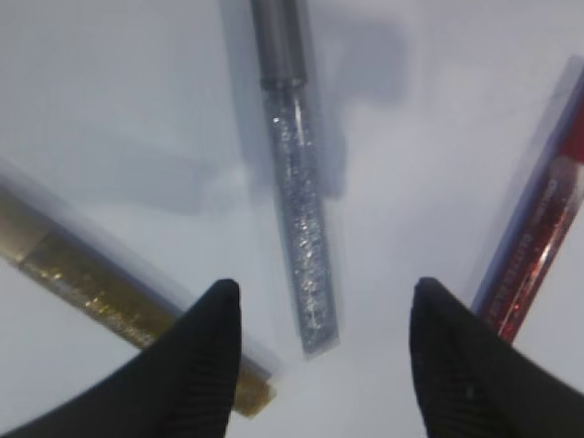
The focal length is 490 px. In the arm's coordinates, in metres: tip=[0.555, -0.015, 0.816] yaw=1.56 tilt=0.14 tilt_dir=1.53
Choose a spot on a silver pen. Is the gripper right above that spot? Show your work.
Silver pen: pixel (297, 190)
Going straight down, the gripper lands at: (307, 233)
Gap right in the image ≈ -0.003 m
Gap up in the image ≈ 0.015 m
Image right, in the arm's axes = (cos(yaw), sin(yaw)) = (cos(1.56), sin(1.56)) = (0.011, 1.000)
Image up, in the arm's axes = (-sin(yaw), cos(yaw)) = (-1.000, 0.011)
Move = gap right × image right + gap up × image up = -0.003 × (0.011, 1.000) + 0.015 × (-1.000, 0.011) = (-0.015, -0.003) m
Goal = tip + move = (0.555, -0.015) + (-0.015, -0.003) = (0.540, -0.018) m
Distance to move = √((-0.015)² + (-0.003)²) = 0.015 m
Lined up (within 0.02 m)? 0.015 < 0.02, so yes
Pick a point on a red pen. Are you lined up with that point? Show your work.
Red pen: pixel (555, 209)
Going straight down, the gripper lands at: (307, 233)
Gap right in the image ≈ 0.087 m
Gap up in the image ≈ 0.003 m
Image right, in the arm's axes = (cos(yaw), sin(yaw)) = (cos(1.56), sin(1.56)) = (0.011, 1.000)
Image up, in the arm's axes = (-sin(yaw), cos(yaw)) = (-1.000, 0.011)
Move = gap right × image right + gap up × image up = 0.087 × (0.011, 1.000) + 0.003 × (-1.000, 0.011) = (-0.002, 0.087) m
Goal = tip + move = (0.555, -0.015) + (-0.002, 0.087) = (0.553, 0.072) m
Distance to move = √((-0.002)² + 0.087²) = 0.087 m
Lined up (within 0.02 m)? 0.087 ≥ 0.02, so no
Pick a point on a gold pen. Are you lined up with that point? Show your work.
Gold pen: pixel (89, 278)
Going straight down, the gripper lands at: (307, 233)
Gap right in the image ≈ -0.067 m
Gap up in the image ≈ -0.008 m
Image right, in the arm's axes = (cos(yaw), sin(yaw)) = (cos(1.56), sin(1.56)) = (0.011, 1.000)
Image up, in the arm's axes = (-sin(yaw), cos(yaw)) = (-1.000, 0.011)
Move = gap right × image right + gap up × image up = -0.067 × (0.011, 1.000) + (-0.008) × (-1.000, 0.011) = (0.007, -0.067) m
Goal = tip + move = (0.555, -0.015) + (0.007, -0.067) = (0.562, -0.082) m
Distance to move = √(0.007² + (-0.067)²) = 0.067 m
Lined up (within 0.02 m)? 0.067 ≥ 0.02, so no
